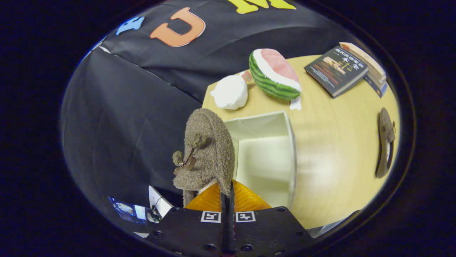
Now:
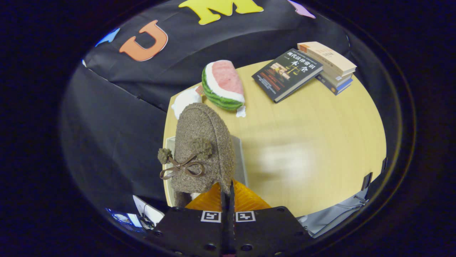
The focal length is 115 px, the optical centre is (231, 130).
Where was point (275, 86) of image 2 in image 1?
[332, 79]
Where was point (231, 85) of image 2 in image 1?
[288, 72]
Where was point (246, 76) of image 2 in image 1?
[297, 67]
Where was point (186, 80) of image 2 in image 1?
[225, 69]
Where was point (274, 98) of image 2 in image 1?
[332, 92]
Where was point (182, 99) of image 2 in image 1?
[226, 84]
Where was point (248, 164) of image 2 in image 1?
[302, 167]
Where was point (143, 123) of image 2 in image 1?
[174, 111]
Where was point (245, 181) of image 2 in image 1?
[294, 187]
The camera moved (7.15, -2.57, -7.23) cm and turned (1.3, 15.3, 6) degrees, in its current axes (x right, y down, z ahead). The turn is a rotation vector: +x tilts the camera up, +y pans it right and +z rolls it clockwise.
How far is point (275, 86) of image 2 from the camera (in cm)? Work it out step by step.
Match in image 1: (332, 79)
Lens distortion: too large to triangulate
Depth by eye ≈ 37.5 cm
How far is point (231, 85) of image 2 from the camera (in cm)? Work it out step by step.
Match in image 1: (288, 72)
Lens distortion: too large to triangulate
Depth by eye ≈ 37.9 cm
